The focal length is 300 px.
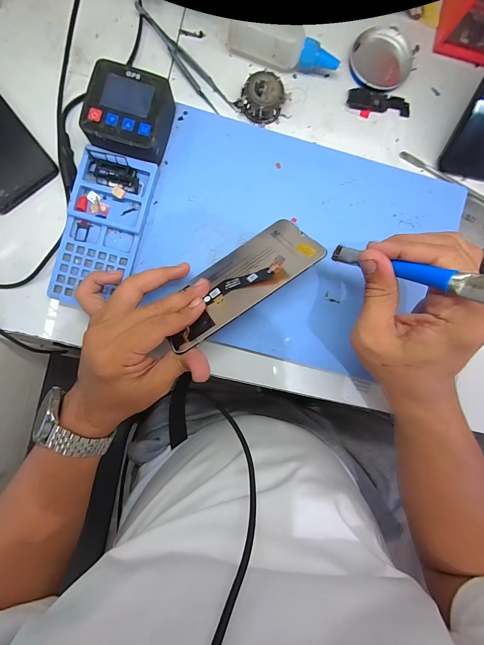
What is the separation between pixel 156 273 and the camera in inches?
10.34

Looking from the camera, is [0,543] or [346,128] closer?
[0,543]

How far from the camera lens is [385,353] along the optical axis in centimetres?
20.6

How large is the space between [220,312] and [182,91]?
0.235m

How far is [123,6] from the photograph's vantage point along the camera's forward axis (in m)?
0.306

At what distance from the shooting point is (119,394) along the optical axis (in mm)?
239

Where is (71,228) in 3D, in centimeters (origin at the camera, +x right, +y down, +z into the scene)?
(-16.3, -9.1, 28.7)

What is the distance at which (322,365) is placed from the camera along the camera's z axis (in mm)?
305

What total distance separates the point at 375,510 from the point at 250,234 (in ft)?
1.324

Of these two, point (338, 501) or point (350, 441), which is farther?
point (350, 441)

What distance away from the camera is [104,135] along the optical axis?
0.268 meters

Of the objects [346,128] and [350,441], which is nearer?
[346,128]

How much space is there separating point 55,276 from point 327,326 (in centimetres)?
26.8

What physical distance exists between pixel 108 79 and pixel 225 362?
28.2 centimetres

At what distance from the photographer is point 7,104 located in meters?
0.294

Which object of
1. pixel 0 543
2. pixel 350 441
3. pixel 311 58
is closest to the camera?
pixel 0 543

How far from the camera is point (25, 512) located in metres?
0.259

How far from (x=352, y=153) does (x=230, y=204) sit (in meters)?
0.145

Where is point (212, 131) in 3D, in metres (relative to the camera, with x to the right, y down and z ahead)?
(-0.030, -0.194, 0.305)

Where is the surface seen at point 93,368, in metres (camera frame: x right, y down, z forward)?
(-0.112, 0.034, 0.225)

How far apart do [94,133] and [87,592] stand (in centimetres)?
36.4

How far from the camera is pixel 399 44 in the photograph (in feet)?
1.047

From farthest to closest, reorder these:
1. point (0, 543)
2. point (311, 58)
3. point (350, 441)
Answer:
point (350, 441)
point (311, 58)
point (0, 543)
